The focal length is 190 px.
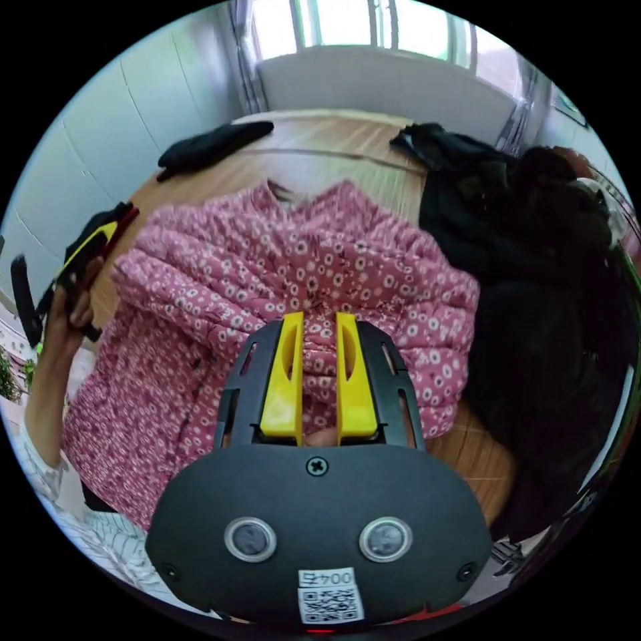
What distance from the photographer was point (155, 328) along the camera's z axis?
237 millimetres

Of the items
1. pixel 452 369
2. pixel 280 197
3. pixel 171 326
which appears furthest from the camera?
pixel 280 197

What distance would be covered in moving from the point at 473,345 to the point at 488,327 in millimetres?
39

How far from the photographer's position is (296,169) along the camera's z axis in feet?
1.353

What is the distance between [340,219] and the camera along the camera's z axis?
275mm

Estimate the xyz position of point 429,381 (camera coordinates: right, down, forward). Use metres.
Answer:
(0.101, 0.051, 0.155)

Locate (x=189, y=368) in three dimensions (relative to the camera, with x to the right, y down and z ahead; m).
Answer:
(-0.184, 0.057, 0.216)

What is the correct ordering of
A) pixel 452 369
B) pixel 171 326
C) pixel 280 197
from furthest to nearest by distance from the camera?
pixel 280 197
pixel 171 326
pixel 452 369

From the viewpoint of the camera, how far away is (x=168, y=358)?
22.1 centimetres

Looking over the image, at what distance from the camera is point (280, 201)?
1.120ft

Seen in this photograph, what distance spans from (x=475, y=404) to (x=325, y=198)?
41.7 centimetres

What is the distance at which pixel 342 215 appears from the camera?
27.6cm

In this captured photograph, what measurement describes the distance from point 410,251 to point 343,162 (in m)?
0.412

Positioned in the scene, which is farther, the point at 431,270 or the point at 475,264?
the point at 475,264

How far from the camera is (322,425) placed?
7.60 inches

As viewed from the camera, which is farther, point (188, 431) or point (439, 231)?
point (439, 231)

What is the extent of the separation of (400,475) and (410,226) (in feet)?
1.042

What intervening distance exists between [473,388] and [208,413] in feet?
1.176

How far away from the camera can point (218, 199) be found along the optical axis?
1.114 ft

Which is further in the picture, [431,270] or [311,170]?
[311,170]

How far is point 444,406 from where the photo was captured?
0.508 ft

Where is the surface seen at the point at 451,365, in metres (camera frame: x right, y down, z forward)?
(0.132, 0.039, 0.161)

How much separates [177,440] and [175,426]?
0.065ft
